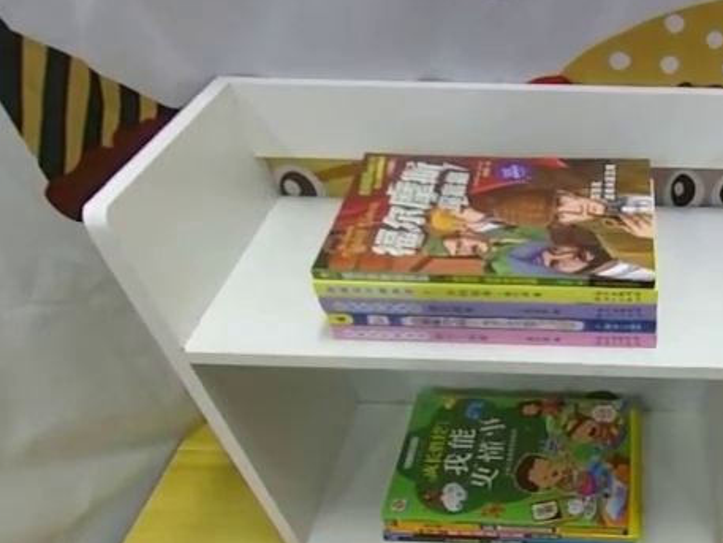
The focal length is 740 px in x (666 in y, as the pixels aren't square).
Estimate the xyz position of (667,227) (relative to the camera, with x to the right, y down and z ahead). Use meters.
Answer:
(0.236, -0.045, 0.567)

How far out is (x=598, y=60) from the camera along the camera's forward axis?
517mm

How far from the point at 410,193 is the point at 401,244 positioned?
0.061 metres

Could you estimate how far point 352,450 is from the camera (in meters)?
0.776

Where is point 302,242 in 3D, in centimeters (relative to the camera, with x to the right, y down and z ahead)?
(-4.1, -2.2, 60.2)

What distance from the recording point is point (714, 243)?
1.742 feet

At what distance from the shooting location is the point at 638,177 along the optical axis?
49.6 centimetres

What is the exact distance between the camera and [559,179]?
0.510m

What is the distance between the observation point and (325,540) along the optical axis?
0.687m

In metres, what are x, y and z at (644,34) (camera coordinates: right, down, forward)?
(0.184, -0.177, 0.496)

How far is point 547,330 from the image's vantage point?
17.89 inches

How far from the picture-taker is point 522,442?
2.248ft

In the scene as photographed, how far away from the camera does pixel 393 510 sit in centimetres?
65.2
